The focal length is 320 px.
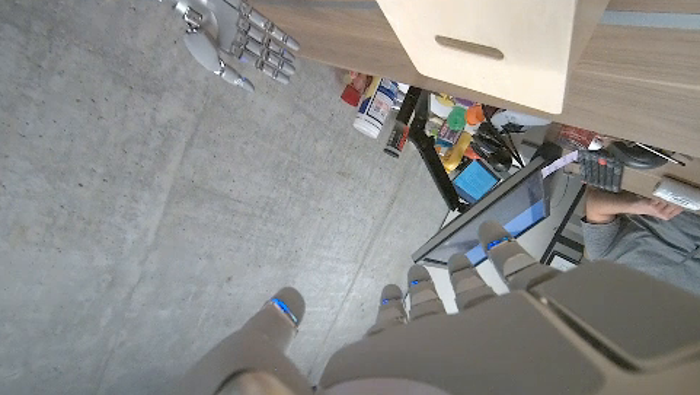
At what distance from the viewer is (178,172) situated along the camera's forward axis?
1.057 m

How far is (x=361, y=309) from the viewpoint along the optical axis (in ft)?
7.095

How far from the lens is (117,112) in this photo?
0.900 metres

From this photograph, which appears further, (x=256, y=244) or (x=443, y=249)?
(x=256, y=244)

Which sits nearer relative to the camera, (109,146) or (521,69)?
(521,69)

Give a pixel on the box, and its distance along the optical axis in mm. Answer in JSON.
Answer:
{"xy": [479, 21], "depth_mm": 234}

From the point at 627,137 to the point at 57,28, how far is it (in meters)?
1.163

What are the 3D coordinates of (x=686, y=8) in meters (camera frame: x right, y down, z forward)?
(0.280, -0.143, 0.285)

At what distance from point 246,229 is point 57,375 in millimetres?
736

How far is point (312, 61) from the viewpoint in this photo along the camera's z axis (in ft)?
4.150

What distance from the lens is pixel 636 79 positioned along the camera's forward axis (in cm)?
38.9

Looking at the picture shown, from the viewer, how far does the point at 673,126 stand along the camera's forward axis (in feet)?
1.404

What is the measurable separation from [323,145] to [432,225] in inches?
51.33

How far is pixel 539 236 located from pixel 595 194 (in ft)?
2.780

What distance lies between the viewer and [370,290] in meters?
2.141

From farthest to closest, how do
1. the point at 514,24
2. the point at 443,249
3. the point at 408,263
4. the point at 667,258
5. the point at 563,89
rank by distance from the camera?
the point at 408,263 > the point at 667,258 > the point at 443,249 > the point at 563,89 > the point at 514,24

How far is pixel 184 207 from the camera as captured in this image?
1.104 meters

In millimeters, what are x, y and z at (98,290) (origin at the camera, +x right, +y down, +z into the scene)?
(-802, 276, 1002)
